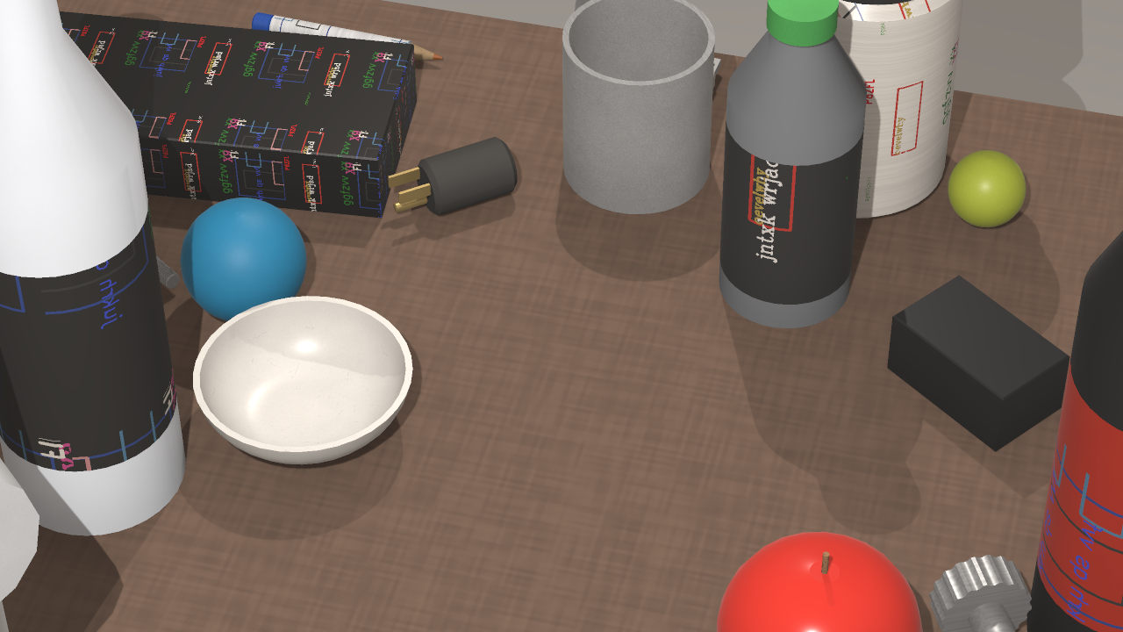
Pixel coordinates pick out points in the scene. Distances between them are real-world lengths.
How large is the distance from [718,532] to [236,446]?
0.209 m

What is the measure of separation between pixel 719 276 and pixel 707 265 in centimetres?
1.6

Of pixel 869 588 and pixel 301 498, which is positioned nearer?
pixel 869 588

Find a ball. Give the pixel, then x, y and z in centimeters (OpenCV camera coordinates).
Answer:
[986, 189], at (19.6, -5.9, 130.3)

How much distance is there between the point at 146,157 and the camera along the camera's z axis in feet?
4.368

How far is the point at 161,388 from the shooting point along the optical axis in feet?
3.830

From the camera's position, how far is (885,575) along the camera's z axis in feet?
3.563

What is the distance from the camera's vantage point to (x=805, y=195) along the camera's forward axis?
4.018 feet

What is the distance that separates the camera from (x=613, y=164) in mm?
1318

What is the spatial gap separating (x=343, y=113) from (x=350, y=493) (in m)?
0.212

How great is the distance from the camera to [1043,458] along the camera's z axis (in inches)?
48.11

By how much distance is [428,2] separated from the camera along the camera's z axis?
2.547 m

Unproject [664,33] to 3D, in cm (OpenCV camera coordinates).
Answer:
(4.9, -13.4, 134.4)

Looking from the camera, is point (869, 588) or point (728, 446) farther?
point (728, 446)

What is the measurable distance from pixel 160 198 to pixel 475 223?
0.498 feet

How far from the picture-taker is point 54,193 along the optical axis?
106.4 cm

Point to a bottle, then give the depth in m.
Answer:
(791, 170), 1.215 m

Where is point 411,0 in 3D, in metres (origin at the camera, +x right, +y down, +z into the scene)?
(-0.135, -0.285, 2.549)

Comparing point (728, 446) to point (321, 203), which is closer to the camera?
point (728, 446)
